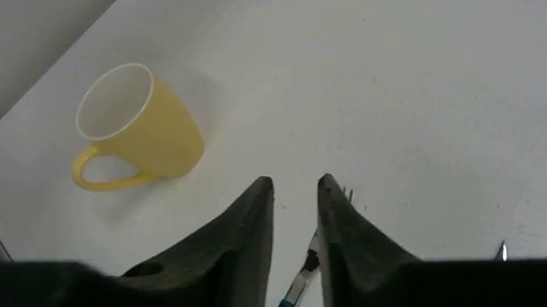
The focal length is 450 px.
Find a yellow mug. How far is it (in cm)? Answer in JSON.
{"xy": [148, 141], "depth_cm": 38.7}
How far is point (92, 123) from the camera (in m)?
0.398
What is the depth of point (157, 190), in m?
0.452
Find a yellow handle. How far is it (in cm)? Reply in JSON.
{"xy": [94, 152], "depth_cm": 38.0}
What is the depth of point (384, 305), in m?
0.032
